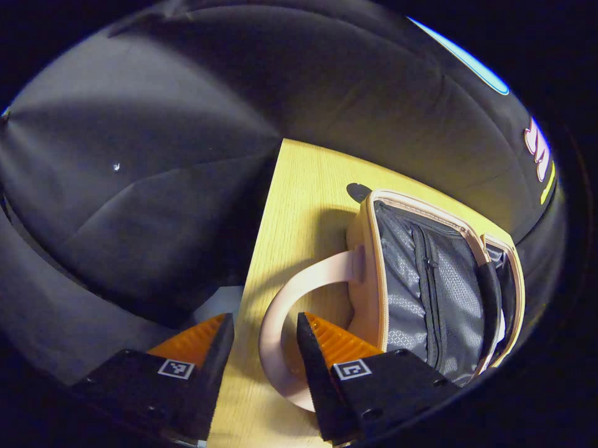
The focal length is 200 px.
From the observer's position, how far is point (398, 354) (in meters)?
0.068

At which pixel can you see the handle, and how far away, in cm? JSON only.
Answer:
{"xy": [279, 305], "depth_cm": 13.0}

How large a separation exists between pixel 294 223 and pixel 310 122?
189mm

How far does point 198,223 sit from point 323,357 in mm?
274

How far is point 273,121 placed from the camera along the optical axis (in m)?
0.275

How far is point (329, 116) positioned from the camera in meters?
0.264

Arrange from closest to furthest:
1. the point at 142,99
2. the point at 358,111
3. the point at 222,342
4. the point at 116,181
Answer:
the point at 222,342 < the point at 142,99 < the point at 116,181 < the point at 358,111

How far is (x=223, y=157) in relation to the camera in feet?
0.893

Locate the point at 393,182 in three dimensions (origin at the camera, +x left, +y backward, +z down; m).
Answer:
(-0.185, -0.350, -0.091)

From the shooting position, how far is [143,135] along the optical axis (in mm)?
176

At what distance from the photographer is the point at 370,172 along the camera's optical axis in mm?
341

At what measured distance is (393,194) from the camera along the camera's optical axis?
21.5 cm

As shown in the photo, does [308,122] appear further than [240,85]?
Yes

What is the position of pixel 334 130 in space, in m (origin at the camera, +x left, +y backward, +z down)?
(-0.063, -0.293, -0.172)

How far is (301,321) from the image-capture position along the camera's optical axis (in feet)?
0.408

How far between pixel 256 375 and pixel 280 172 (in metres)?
0.287

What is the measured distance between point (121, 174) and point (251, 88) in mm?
232

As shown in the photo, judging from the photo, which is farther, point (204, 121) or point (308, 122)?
point (308, 122)
